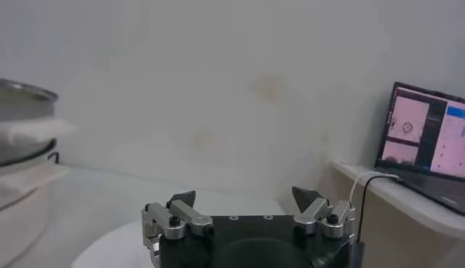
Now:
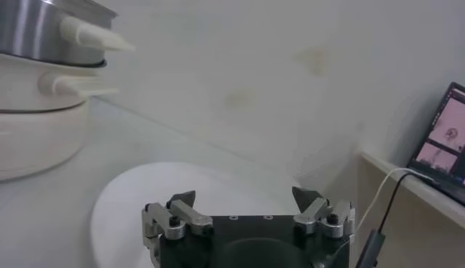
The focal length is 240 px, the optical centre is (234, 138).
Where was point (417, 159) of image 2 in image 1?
[382, 158]
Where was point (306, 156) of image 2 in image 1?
[281, 177]
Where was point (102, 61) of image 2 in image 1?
[51, 143]
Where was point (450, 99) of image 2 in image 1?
[397, 97]
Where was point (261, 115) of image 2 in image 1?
[228, 147]
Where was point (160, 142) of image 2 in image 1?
[132, 197]
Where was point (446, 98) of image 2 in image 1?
[393, 97]
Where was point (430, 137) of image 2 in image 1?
[389, 135]
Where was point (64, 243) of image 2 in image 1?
out of view
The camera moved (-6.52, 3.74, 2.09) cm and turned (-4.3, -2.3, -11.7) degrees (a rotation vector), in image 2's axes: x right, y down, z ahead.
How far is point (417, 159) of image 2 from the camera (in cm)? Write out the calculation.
In image 1: (382, 158)
Lens distortion: small
Corrected for the turn = (382, 158) rotated by (4.3, 2.3, 11.7) degrees = (389, 171)
Shift in x = 389 - 417 = -28 px
Pixels from centre = 389 - 234 = 155 px
Depth = (focal length · move right - pixels from centre · move ahead) / shift = (240 · (-6.52) - 155 · 2.09) / (-28) = (-1564.8 - 323.95) / (-28) = -1888.75 / (-28) = 67.5 cm
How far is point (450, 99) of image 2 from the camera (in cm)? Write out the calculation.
In image 1: (397, 97)
Lens distortion: small
Corrected for the turn = (397, 97) rotated by (4.3, 2.3, 11.7) degrees = (420, 113)
Shift in x = 420 - 450 = -30 px
Pixels from centre = 420 - 234 = 186 px
Depth = (focal length · move right - pixels from centre · move ahead) / shift = (240 · (-6.52) - 186 · 2.09) / (-30) = (-1564.8 - 388.74) / (-30) = -1953.54 / (-30) = 65.1 cm
